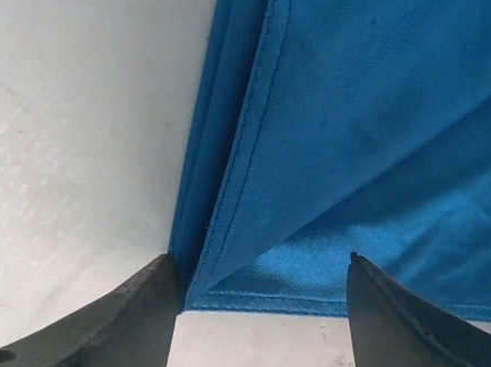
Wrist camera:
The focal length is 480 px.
Q1. how far sideways is the cloth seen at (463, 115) from the tool tip
A1. 7.0 cm to the right

Q2. Along the direction of approach, how far does the cloth lie ahead of the tips?
A2. 4.9 cm

